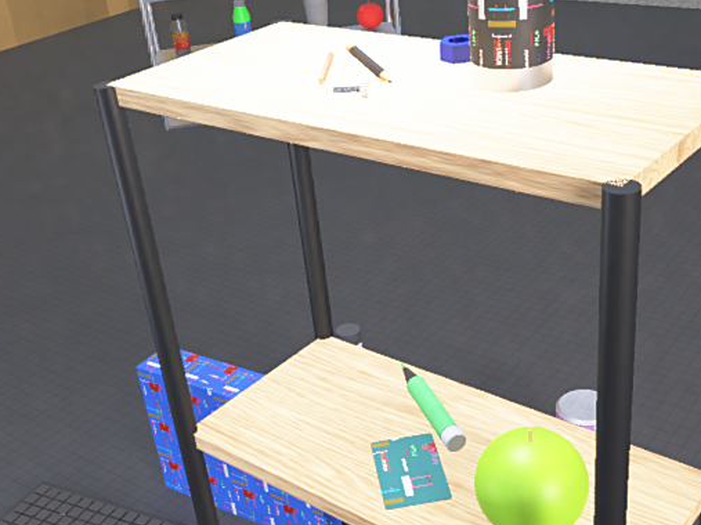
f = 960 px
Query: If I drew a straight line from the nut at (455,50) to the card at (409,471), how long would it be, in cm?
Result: Approx. 33.9 cm
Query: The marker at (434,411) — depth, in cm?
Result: Approx. 82.5 cm
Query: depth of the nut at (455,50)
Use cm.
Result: Approx. 67.6 cm
